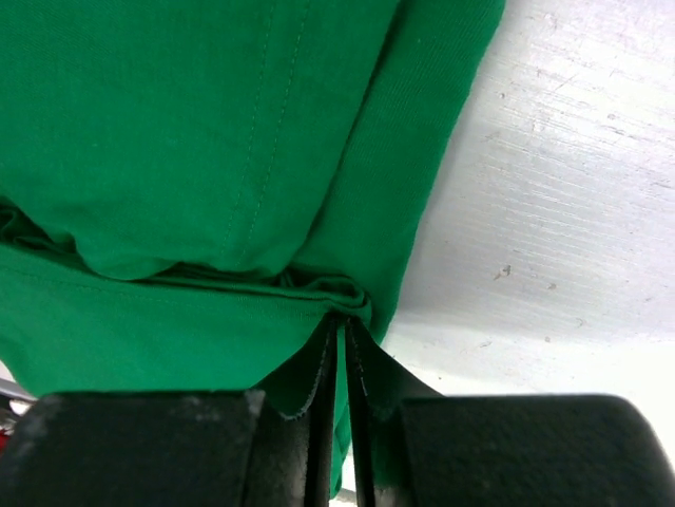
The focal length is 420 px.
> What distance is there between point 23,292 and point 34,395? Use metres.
0.131 m
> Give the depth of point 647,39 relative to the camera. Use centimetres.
Roughly 7.1 cm.
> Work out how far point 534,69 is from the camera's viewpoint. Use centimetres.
About 7.8 cm.
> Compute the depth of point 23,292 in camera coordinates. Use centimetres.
Close to 16.9 cm.
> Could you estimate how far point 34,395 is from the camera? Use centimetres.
25.8 cm from the camera.
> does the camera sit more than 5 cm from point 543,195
yes
